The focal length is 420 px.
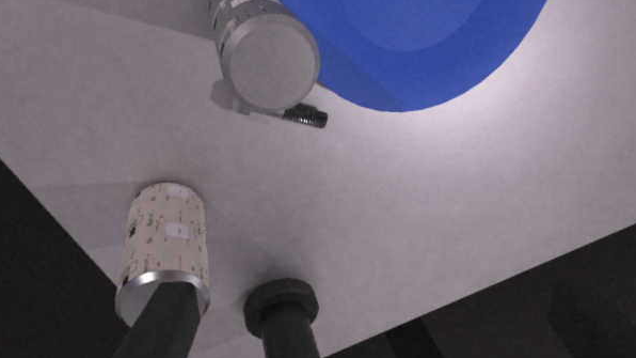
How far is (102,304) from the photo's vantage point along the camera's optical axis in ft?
5.364

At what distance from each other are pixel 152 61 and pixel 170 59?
14 millimetres

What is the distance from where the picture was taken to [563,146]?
50.3cm

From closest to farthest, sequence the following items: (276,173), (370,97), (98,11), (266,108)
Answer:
(266,108)
(98,11)
(370,97)
(276,173)

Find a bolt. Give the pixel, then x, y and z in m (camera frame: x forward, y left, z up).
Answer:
(290, 114), at (0.366, 0.024, 0.056)

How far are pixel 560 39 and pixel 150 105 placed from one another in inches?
15.50

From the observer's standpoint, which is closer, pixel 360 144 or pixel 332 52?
pixel 332 52

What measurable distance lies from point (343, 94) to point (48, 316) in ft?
5.645

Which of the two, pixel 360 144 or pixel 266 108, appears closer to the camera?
pixel 266 108

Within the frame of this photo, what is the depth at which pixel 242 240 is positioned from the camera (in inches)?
17.74

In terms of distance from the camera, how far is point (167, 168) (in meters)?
0.383

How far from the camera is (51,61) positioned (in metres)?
0.312

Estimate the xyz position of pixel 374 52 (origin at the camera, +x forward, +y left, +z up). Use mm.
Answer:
(369, -49, 110)

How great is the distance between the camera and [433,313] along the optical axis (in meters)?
2.259

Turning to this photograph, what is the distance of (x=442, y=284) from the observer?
1.920 ft

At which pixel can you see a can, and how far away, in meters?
(263,48), 0.215 meters

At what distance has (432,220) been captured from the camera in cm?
51.1

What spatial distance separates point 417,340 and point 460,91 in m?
1.759

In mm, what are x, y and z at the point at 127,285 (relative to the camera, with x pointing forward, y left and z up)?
(292, 132, -74)
